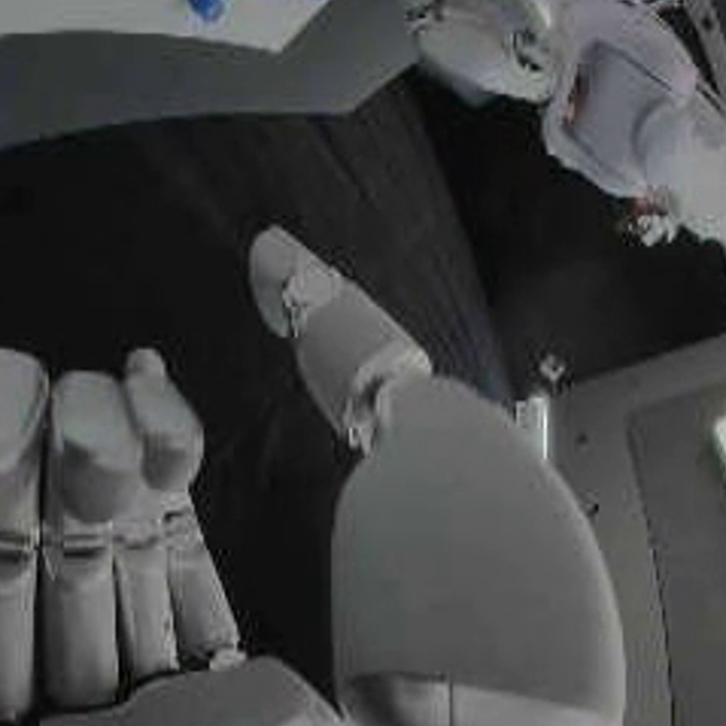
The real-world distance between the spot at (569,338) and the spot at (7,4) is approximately 368 cm.
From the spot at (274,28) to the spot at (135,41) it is 15 cm.
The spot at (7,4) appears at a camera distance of 12 cm.
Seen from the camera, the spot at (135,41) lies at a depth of 23 cm.
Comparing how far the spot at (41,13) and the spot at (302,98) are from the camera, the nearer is the spot at (41,13).
